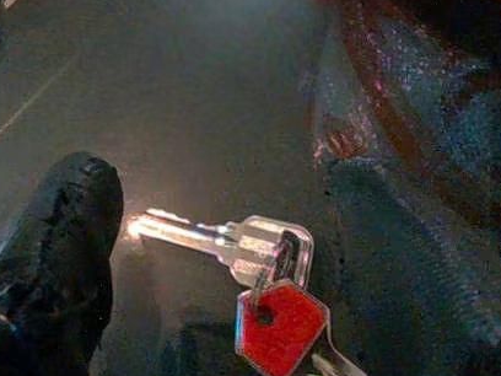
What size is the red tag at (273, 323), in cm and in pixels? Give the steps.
Physical size ≈ 2.0 cm
Edge pixels: (248, 360), (299, 288)
Size in pixels = √((299 - 248)² + (360 - 288)²) = 88 px
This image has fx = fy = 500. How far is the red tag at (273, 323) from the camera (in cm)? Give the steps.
Distance from the camera = focal length × physical size / size in pixels = 500 × 2.0 / 88 = 11.4 cm
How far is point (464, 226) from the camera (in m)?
0.076
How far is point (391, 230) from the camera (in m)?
0.077
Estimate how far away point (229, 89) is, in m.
0.172
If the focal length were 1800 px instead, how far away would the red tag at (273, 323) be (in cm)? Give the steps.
Distance from the camera = focal length × physical size / size in pixels = 1800 × 2.0 / 88 = 40.9 cm
